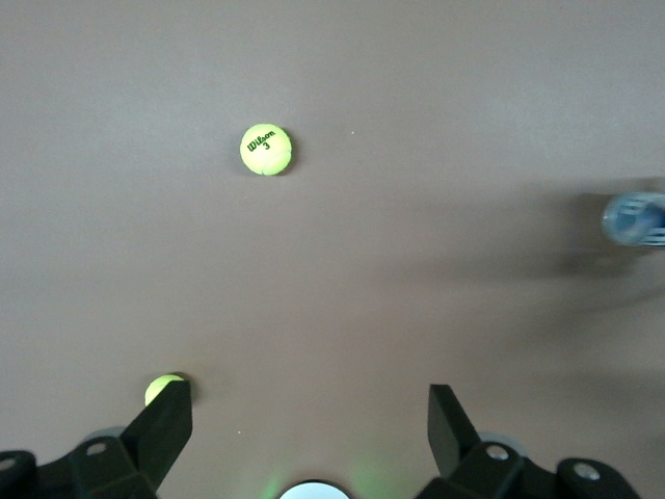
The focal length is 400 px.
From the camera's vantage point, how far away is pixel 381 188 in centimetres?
59.5

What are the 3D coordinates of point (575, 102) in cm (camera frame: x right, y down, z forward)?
(33.8, -21.4, 56.4)

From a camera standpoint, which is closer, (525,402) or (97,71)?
(97,71)

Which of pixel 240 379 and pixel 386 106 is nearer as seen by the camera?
pixel 386 106

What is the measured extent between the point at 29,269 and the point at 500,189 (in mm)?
735

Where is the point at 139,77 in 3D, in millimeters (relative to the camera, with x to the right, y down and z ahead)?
(-276, -249, 563)

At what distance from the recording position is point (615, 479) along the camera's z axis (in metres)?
0.099

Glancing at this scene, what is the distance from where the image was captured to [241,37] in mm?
550

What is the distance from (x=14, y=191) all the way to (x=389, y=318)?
602mm

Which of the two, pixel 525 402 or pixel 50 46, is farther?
pixel 525 402

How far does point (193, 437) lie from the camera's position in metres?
0.693

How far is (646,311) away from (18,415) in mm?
1055

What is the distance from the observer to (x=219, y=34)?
549mm

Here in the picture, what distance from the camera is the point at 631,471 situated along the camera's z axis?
27.44 inches

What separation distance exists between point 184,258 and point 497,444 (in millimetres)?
581

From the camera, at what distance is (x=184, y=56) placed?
0.556 m

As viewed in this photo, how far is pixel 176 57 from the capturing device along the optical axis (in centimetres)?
55.7

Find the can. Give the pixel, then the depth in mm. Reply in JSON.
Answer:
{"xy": [636, 218], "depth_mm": 538}
